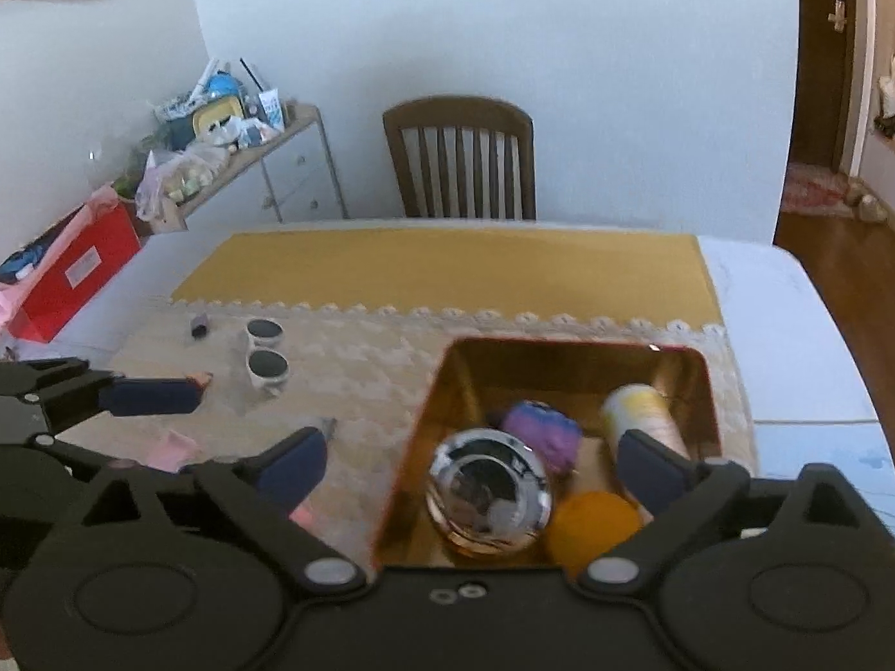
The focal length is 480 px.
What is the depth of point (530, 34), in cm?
97.8
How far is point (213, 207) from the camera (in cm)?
84.3
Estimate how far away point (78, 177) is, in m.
0.716
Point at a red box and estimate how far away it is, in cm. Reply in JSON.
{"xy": [107, 244], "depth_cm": 65.1}
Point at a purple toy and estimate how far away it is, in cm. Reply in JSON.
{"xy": [546, 430], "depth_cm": 27.3}
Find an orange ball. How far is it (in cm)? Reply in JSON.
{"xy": [589, 523], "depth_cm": 22.3}
